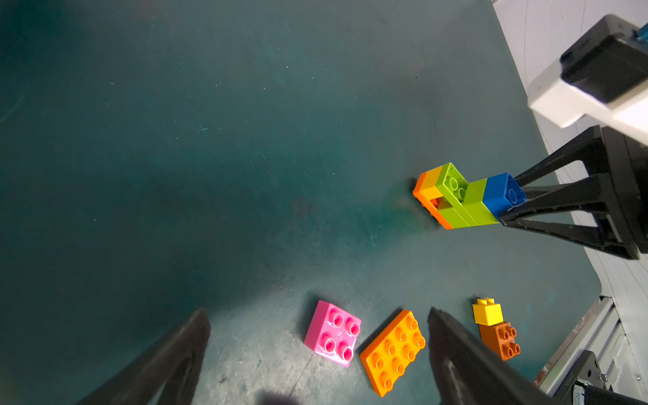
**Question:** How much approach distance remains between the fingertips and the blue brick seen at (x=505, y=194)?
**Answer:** Around 117 millimeters.

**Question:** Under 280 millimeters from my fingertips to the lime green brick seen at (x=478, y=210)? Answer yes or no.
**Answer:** Yes.

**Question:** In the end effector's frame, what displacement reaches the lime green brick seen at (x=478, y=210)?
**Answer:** 154 millimeters right, 23 millimeters down, 129 millimeters forward.

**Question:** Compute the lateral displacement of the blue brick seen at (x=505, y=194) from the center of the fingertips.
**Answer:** 164 millimeters right.

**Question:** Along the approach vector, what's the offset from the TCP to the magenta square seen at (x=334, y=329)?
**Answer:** Around 43 millimeters.

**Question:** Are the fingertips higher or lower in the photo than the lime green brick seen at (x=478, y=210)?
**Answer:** Lower.

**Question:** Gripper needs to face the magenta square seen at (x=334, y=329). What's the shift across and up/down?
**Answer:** 10 millimeters right, 66 millimeters down.

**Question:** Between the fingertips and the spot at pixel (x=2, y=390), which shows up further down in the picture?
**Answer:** The spot at pixel (x=2, y=390).

